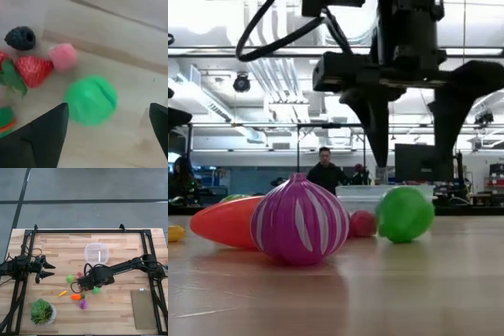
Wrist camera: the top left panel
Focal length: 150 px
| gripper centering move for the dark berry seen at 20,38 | 3.3 in left and 1.8 in up |
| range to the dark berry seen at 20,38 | 5.6 in |
